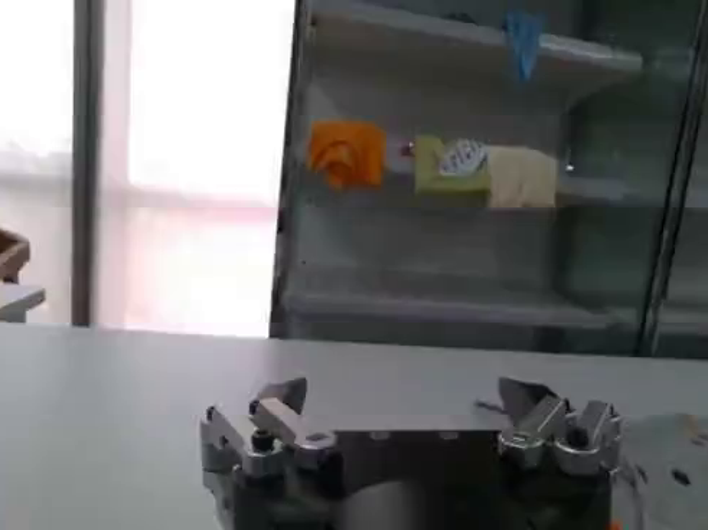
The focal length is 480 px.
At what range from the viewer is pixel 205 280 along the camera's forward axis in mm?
1743

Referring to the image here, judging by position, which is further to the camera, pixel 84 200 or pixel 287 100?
pixel 84 200

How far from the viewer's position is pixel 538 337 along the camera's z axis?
1.629 m

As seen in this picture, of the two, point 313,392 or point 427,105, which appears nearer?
point 313,392

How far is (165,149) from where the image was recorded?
5.516 ft

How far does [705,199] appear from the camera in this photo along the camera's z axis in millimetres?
1324

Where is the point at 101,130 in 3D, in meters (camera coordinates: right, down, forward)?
(-0.861, -0.461, 1.667)

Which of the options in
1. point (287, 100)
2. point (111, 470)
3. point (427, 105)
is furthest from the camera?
point (427, 105)

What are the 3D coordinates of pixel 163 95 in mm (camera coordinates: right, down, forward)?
(-648, -579, 1659)

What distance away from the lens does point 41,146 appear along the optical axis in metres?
1.663

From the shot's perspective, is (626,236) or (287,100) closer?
(287,100)

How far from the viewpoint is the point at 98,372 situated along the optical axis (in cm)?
49.5

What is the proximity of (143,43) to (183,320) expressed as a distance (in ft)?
3.148

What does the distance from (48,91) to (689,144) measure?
6.363ft

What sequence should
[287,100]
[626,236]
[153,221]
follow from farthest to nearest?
[153,221]
[626,236]
[287,100]

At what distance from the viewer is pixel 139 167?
1.687 meters

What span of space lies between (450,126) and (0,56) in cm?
149.1

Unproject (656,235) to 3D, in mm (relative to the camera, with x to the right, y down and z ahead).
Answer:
(771, -75, 1168)

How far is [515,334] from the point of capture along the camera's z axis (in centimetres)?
162.6

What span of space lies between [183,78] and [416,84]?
0.790m

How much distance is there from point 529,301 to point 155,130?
4.469ft

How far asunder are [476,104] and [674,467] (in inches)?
54.19

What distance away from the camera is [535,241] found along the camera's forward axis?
5.340 feet
